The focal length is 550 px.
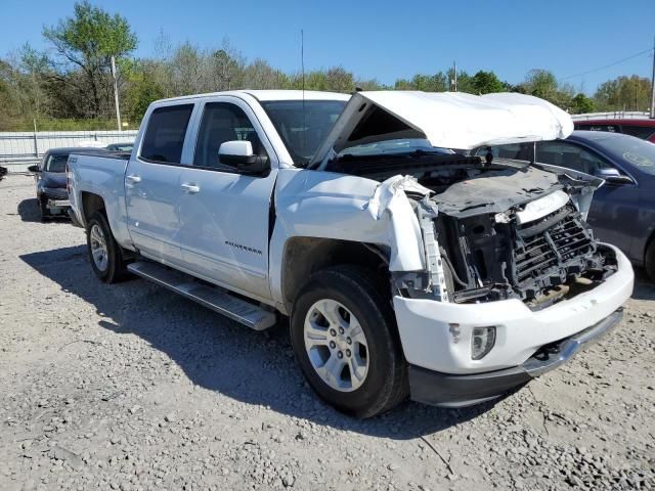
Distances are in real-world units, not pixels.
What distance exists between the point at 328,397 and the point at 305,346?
1.14ft

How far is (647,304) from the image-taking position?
5.12 m

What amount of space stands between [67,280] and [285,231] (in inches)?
173

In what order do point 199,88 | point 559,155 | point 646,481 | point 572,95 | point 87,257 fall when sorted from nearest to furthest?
point 646,481 < point 559,155 < point 87,257 < point 199,88 < point 572,95

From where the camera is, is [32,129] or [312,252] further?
[32,129]

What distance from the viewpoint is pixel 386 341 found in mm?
2994

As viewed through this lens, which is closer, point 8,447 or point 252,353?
point 8,447

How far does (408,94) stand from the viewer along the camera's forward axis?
3479mm

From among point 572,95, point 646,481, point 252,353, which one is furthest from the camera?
point 572,95

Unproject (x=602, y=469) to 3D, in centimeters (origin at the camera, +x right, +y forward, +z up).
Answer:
(141, 282, -115)

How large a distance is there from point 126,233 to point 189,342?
176cm

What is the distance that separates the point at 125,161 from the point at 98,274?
1.66m

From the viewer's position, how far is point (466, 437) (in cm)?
316

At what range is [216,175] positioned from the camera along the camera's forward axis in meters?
4.30

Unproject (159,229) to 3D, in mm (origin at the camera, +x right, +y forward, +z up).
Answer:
(-1564, 5105, 147)

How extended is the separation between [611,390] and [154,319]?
153 inches

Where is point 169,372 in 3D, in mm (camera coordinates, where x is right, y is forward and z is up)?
(-1184, 4117, -954)

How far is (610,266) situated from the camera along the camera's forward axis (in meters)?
3.71

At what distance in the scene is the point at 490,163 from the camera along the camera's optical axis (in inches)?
167

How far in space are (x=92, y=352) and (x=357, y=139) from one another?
2829 millimetres

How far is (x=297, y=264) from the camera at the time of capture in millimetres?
3766

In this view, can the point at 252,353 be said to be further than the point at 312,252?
Yes

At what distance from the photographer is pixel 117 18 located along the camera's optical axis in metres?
47.6
